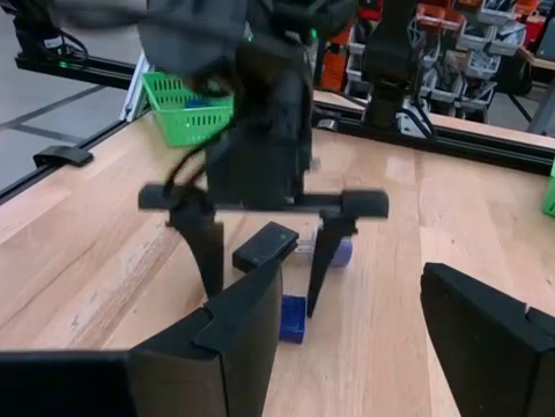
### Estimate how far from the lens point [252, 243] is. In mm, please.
350 millimeters.

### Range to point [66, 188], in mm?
It's roughly 425 millimeters from the lens.

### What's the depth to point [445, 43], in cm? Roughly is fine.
193 centimeters from the camera.

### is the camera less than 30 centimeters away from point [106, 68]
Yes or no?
No.

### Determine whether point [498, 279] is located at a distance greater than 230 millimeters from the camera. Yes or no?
Yes.

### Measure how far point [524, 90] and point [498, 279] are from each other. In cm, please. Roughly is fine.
Approximately 368 centimeters.

